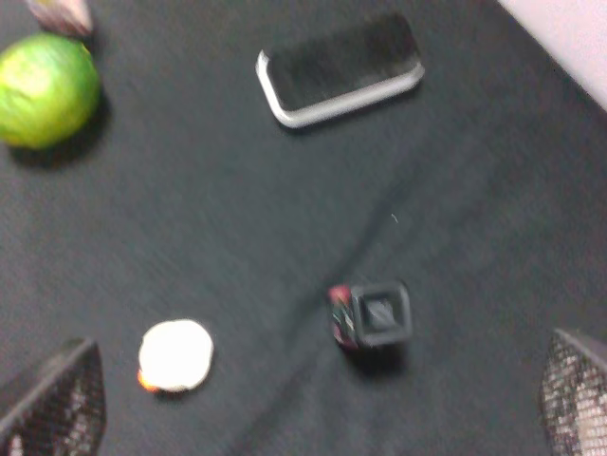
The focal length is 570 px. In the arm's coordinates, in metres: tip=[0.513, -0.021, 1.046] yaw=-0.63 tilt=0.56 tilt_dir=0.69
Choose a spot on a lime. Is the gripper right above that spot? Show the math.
Lime: pixel (49, 78)
Where the gripper would land: (242, 335)
Gap right in the image ≈ -0.131 m
Gap up in the image ≈ 0.173 m
Image right, in the arm's axes = (cos(yaw), sin(yaw)) = (cos(-0.63), sin(-0.63)) = (0.808, -0.589)
Image up, in the arm's axes = (-sin(yaw), cos(yaw)) = (0.589, 0.808)
Move = gap right × image right + gap up × image up = -0.131 × (0.808, -0.589) + 0.173 × (0.589, 0.808) = (-0.004, 0.217) m
Goal = tip + move = (0.513, -0.021) + (-0.004, 0.217) = (0.509, 0.196) m
Distance to move = √((-0.004)² + 0.217²) = 0.217 m
Lined up (within 0.02 m)? 0.217 ≥ 0.02, so no
